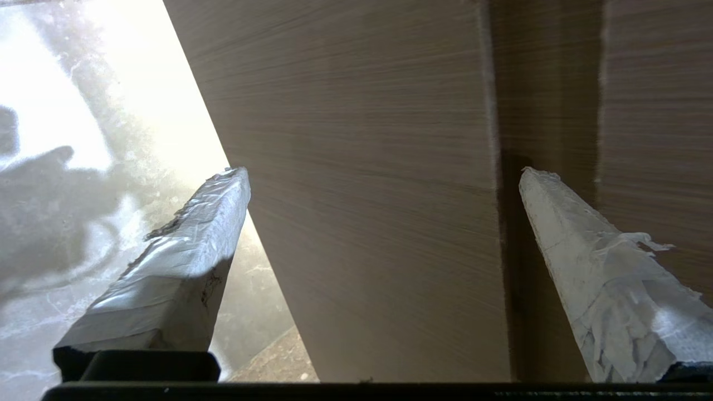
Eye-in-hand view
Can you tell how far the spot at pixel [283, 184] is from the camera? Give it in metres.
0.241 m.
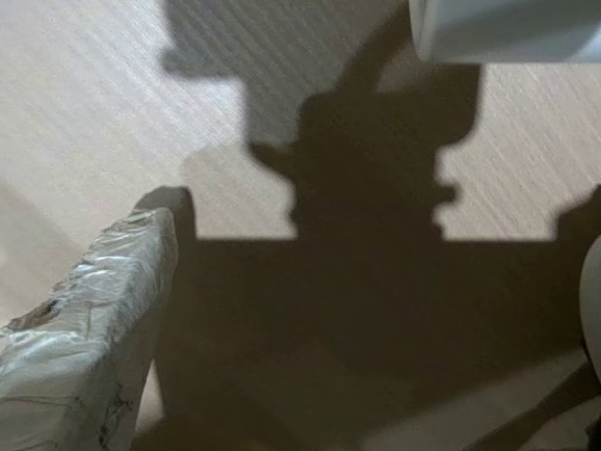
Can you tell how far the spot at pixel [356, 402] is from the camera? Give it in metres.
0.160 m.
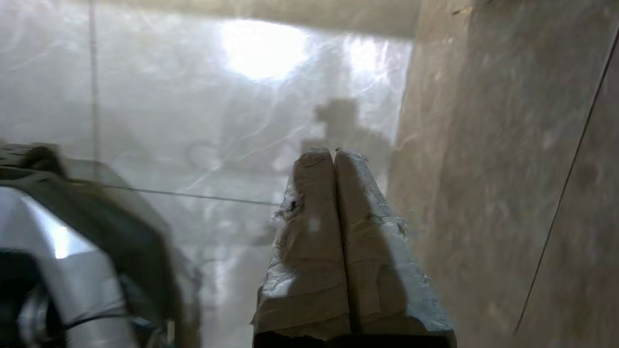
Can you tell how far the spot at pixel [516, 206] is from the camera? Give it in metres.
0.328 m.
